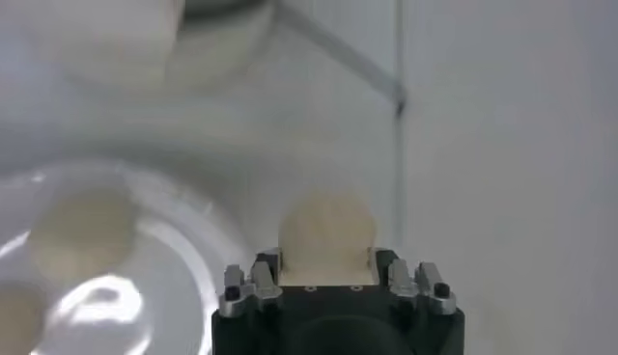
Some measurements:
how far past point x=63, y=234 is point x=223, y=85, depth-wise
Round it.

8 cm

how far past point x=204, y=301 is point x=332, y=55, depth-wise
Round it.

9 cm

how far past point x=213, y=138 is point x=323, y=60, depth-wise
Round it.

6 cm

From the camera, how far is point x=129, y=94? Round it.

33 cm

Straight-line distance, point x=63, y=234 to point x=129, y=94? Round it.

15 cm

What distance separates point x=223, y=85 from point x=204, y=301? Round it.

24 cm

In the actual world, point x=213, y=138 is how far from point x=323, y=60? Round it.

18 cm

